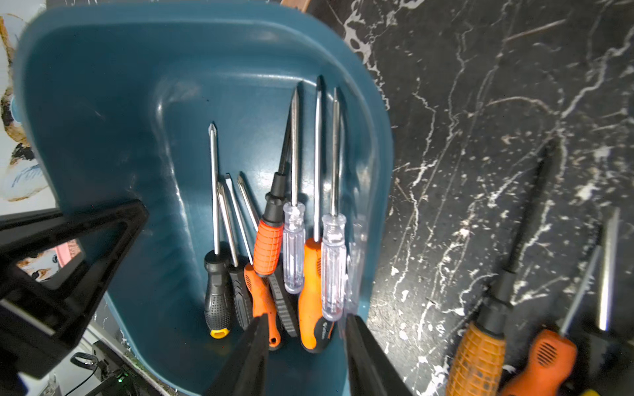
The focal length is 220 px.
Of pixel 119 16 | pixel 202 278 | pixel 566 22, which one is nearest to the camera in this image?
pixel 119 16

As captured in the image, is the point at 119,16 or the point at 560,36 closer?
the point at 119,16

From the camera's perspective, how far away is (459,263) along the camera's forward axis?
16.9 cm

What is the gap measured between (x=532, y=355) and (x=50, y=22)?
0.314 m

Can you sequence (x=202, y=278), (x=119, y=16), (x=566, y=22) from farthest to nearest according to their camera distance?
(x=202, y=278)
(x=566, y=22)
(x=119, y=16)

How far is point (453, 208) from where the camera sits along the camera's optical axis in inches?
6.53

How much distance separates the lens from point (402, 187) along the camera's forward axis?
0.178 metres

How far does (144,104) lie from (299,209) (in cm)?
12.4

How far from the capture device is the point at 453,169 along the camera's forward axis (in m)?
0.162

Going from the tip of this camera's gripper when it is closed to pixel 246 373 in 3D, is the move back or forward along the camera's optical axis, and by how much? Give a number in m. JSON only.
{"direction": "back", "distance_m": 0.033}

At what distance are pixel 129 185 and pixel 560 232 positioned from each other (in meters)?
0.284

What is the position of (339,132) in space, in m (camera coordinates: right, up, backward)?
(0.020, 0.040, -0.140)

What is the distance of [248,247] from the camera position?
18.8 cm

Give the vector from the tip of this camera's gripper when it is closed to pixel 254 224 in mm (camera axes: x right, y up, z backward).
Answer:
(-44, 33, -82)

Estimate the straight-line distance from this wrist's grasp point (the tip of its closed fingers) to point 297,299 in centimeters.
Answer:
9.4

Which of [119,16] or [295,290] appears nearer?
[119,16]

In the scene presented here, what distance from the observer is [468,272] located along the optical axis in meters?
0.168

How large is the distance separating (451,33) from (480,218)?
0.403 feet

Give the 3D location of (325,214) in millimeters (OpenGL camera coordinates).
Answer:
(12, -9, -160)

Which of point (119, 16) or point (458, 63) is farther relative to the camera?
point (458, 63)

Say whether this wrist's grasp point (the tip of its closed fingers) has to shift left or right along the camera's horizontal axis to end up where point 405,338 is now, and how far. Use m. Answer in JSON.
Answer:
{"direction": "right", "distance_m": 0.084}

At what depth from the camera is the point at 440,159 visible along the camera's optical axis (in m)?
0.165

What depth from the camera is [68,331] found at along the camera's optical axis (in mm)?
110

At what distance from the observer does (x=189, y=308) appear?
205mm

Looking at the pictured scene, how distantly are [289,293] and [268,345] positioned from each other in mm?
110

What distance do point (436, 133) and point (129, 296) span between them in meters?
0.247

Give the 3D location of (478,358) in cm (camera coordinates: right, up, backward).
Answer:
(11.8, -10.2, -15.3)
